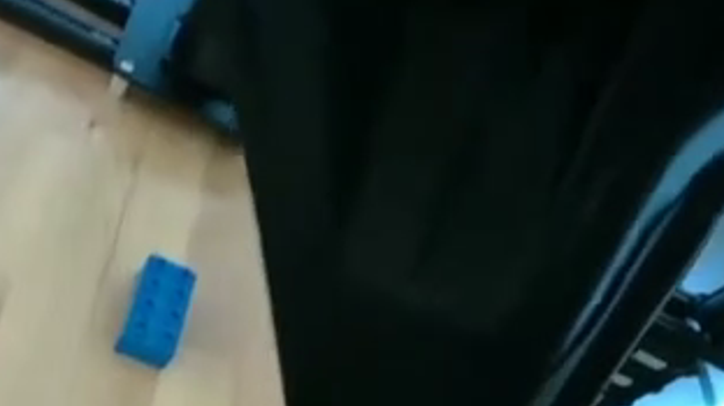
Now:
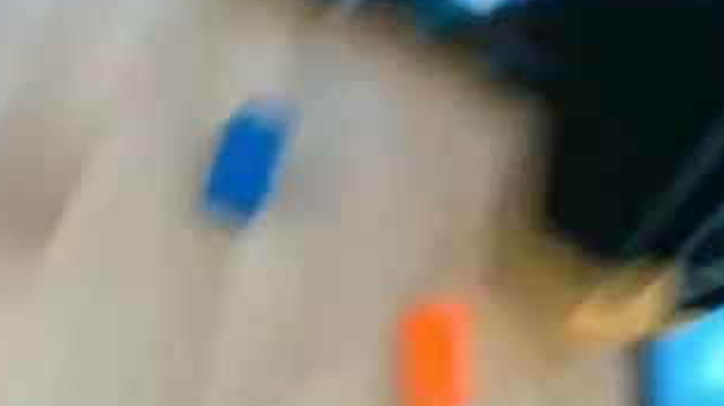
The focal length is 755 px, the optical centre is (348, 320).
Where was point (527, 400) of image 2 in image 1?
out of view
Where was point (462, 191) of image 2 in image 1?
hidden
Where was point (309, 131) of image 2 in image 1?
[220, 271]
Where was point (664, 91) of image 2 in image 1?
moved
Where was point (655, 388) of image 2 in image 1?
out of view
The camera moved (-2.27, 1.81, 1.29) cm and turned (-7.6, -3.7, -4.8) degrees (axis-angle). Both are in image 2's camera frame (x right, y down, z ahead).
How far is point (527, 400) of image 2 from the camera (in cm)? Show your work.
Match in image 1: out of view, so can't triangulate
Depth by eye ≈ 52.0 cm
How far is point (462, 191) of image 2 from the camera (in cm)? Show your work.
Match in image 1: hidden, so can't triangulate
Depth by eye ≈ 56.2 cm
